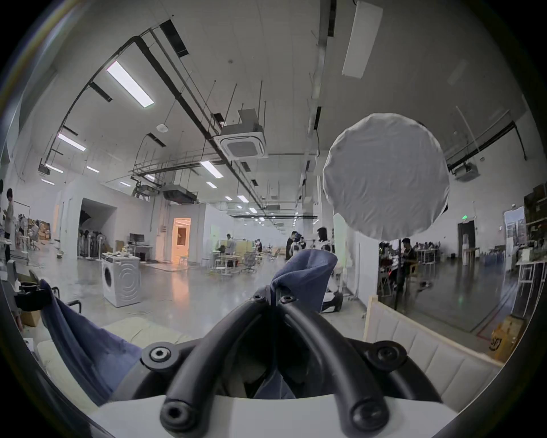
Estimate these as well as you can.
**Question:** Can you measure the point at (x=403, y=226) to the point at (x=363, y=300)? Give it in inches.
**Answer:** 100.1 in.

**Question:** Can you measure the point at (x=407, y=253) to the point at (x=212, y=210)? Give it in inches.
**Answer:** 300.6 in.

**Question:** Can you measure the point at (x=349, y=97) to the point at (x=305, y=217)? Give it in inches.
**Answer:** 207.1 in.

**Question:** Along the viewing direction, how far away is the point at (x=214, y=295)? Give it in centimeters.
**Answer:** 345.5 cm.

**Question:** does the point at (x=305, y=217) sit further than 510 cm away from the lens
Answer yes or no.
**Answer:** Yes.

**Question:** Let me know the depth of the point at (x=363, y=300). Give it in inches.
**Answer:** 102.9 in.

